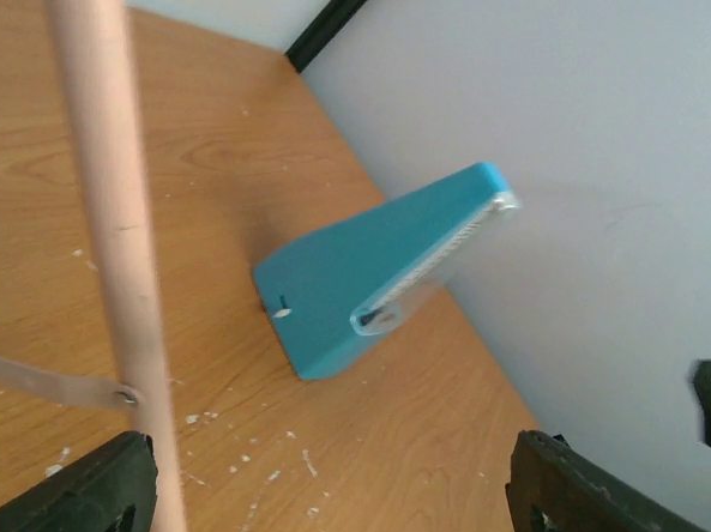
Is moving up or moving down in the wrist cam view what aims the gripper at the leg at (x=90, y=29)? up
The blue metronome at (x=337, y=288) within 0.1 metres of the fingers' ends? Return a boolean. false
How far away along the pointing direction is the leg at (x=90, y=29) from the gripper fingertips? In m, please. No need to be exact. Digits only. 0.02
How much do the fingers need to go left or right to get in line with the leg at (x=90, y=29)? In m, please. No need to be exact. 0.04 left
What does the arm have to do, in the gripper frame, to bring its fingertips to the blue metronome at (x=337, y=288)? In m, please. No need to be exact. 0.01 right, then 0.08 down, then 0.25 forward
